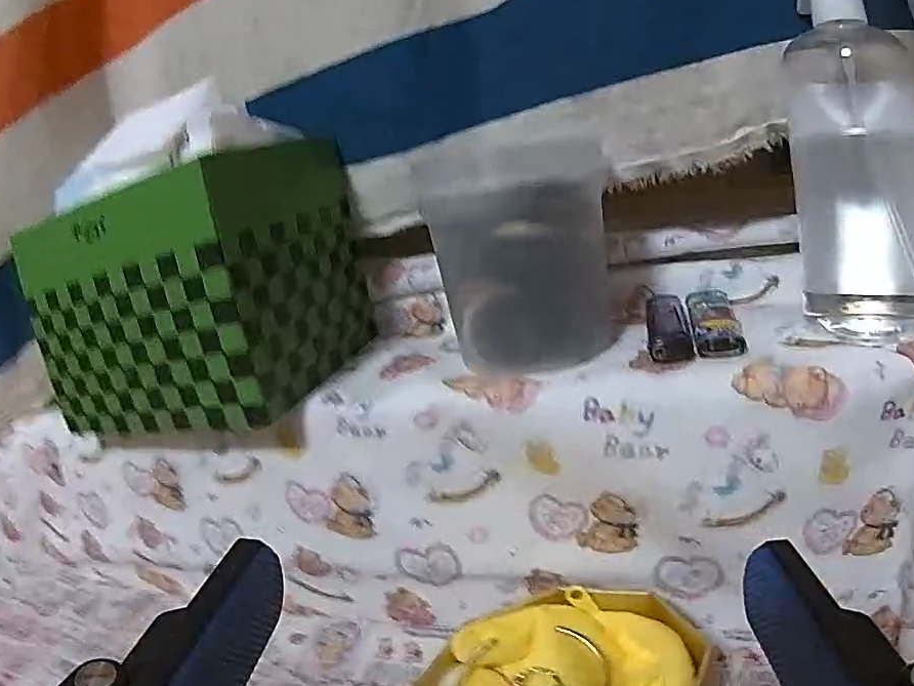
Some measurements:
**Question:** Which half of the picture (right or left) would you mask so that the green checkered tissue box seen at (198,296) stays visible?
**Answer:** right

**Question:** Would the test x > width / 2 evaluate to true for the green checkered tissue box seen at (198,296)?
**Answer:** no

